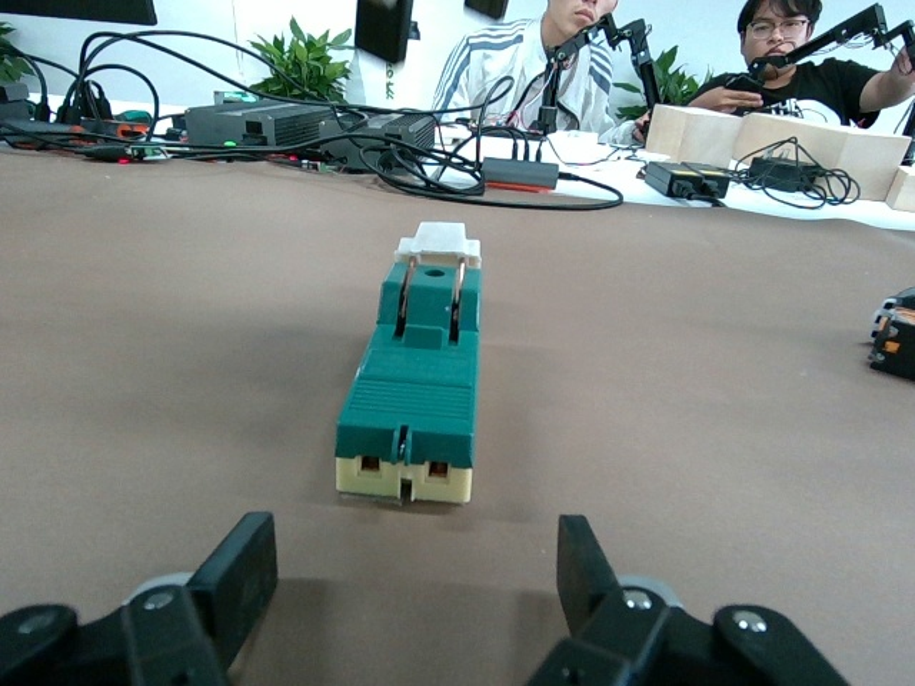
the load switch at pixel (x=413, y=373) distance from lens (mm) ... 195
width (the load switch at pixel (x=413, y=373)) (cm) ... 4.2
